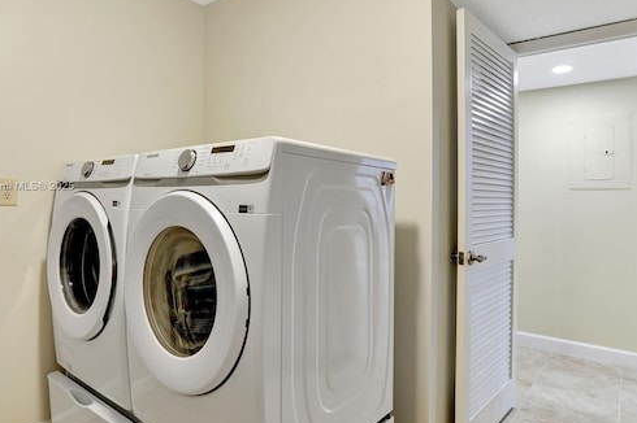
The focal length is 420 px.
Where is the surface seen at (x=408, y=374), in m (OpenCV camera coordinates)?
(0.39, 0.70, 1.85)

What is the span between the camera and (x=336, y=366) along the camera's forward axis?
1410mm

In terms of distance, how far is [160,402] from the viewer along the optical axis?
1.46 metres

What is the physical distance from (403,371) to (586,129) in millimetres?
2620

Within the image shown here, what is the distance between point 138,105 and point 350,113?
1254 mm

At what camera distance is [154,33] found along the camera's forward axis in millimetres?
2442

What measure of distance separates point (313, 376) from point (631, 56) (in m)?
2.86

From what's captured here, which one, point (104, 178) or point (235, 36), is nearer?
point (104, 178)

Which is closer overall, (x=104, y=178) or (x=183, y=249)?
(x=183, y=249)

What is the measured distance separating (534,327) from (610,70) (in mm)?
2080

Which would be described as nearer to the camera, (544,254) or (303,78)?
(303,78)

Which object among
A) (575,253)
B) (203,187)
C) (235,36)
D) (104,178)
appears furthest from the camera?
(575,253)

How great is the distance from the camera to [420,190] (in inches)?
70.1

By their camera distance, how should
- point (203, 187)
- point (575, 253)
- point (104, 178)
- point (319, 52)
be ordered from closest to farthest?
point (203, 187), point (104, 178), point (319, 52), point (575, 253)

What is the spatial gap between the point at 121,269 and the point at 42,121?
3.10 ft

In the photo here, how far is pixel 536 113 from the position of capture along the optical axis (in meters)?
3.50

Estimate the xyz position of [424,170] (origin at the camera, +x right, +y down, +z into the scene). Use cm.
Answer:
(45, -17, 176)

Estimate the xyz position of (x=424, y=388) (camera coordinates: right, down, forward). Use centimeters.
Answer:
(44, 74, 179)

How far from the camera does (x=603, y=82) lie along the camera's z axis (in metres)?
3.20

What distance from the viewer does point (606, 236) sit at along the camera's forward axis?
323cm

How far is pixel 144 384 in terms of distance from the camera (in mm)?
1519

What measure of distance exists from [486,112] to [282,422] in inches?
64.3

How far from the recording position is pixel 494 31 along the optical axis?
220cm
